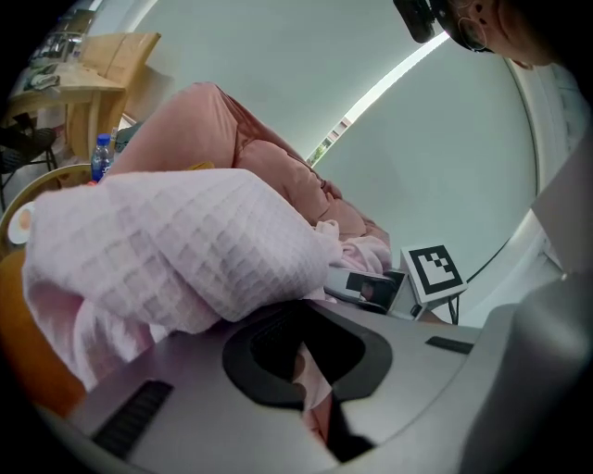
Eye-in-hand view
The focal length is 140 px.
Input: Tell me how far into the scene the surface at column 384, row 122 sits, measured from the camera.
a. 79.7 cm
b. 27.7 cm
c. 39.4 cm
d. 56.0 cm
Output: c.
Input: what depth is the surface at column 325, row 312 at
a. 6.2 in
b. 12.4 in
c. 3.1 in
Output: c.
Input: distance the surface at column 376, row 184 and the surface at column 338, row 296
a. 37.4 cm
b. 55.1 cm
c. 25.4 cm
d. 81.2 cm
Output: b.
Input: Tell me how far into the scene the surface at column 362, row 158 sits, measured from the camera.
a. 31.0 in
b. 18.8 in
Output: b.
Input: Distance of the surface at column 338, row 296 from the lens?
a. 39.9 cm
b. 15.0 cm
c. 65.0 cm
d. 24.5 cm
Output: b.
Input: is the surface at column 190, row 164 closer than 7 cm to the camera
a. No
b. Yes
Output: a.
